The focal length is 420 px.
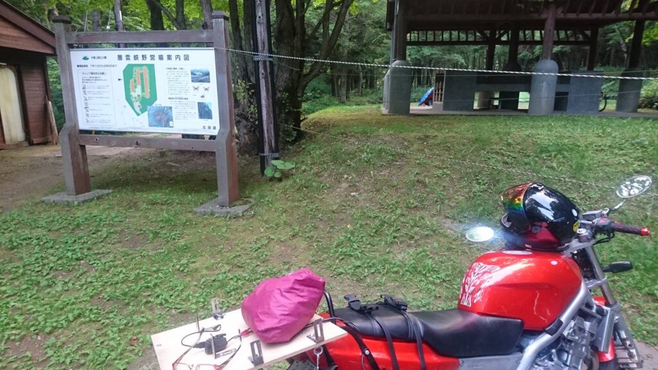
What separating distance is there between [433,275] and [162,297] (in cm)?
237

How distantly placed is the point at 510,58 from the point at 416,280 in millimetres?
13402

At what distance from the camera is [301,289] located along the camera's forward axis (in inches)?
65.6

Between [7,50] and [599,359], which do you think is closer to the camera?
[599,359]

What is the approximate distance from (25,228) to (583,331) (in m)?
5.63

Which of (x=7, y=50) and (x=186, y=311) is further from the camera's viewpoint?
(x=7, y=50)

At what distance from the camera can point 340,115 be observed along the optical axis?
11.2m

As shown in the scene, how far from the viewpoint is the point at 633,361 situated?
209 centimetres

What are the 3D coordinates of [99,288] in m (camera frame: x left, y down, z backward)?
(2.00, 0.90, -3.68)

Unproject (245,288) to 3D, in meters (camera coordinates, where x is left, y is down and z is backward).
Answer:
(0.73, 0.91, -3.70)

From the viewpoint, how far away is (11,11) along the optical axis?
10.6 meters

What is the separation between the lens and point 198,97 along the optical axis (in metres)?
5.48

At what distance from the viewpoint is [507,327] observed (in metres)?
1.93

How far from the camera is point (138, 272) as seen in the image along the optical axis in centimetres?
396

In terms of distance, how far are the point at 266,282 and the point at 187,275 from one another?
2.45 m

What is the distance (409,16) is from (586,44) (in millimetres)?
8523

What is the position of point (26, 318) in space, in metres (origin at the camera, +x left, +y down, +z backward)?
(2.33, 1.03, -3.25)

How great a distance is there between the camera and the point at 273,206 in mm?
5457

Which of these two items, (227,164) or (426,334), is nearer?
(426,334)

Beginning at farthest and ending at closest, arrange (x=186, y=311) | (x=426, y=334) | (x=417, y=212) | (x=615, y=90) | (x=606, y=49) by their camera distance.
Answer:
(x=606, y=49)
(x=615, y=90)
(x=417, y=212)
(x=186, y=311)
(x=426, y=334)

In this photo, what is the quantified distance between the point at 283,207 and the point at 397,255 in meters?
1.77

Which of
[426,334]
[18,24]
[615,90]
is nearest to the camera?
[426,334]

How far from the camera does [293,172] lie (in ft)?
20.5
